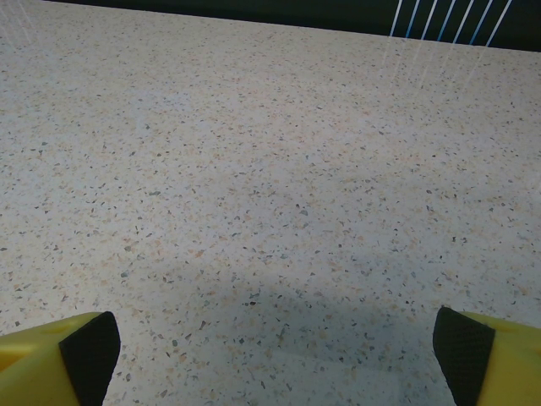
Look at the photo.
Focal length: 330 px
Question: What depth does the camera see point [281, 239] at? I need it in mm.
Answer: 203

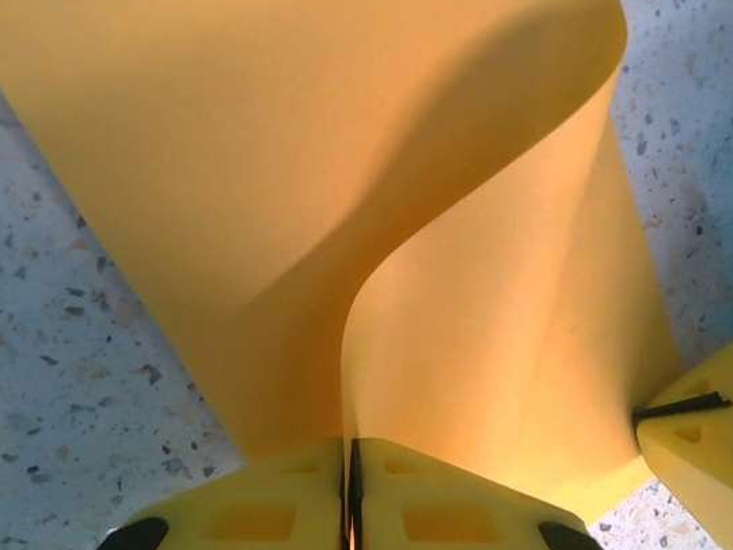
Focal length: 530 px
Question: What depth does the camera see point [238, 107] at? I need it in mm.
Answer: 78

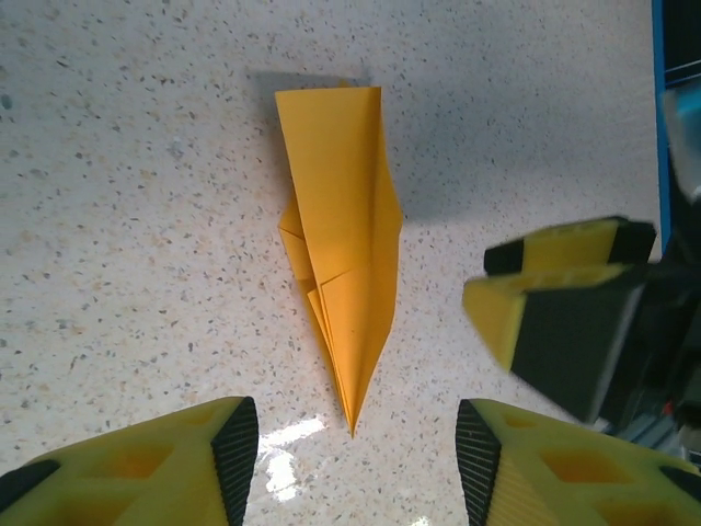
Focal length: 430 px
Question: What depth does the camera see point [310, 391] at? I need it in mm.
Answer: 246

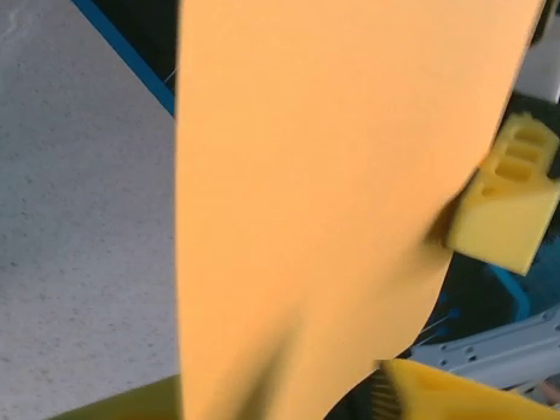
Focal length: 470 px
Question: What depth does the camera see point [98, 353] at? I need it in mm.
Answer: 427

